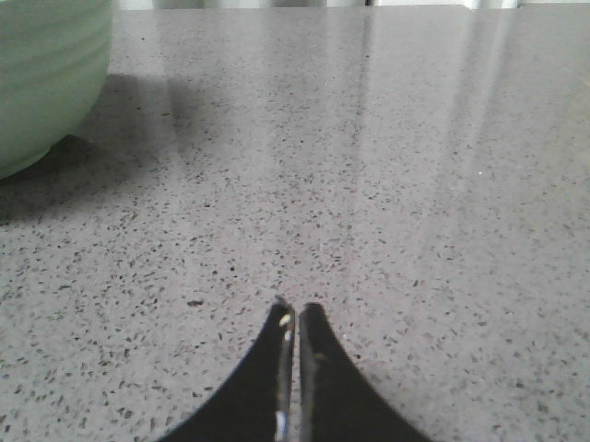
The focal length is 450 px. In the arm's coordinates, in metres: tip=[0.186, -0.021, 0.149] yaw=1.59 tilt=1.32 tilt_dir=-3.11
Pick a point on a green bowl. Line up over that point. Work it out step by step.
Green bowl: pixel (53, 40)
Spot straight below the gripper: (306, 417)
Offset right in the picture ≈ -0.104 m
Offset up in the picture ≈ 0.129 m
Picture right, in the arm's axes = (cos(yaw), sin(yaw)) = (cos(1.59), sin(1.59)) = (-0.019, 1.000)
Picture up, in the arm's axes = (-sin(yaw), cos(yaw)) = (-1.000, -0.019)
Move = offset right × picture right + offset up × picture up = -0.104 × (-0.019, 1.000) + 0.129 × (-1.000, -0.019) = (-0.127, -0.106) m
Goal = tip + move = (0.186, -0.021) + (-0.127, -0.106) = (0.059, -0.127) m
Distance to move = √((-0.127)² + (-0.106)²) = 0.165 m
Lined up before moving (within 0.02 m)? 0.165 ≥ 0.02, so no
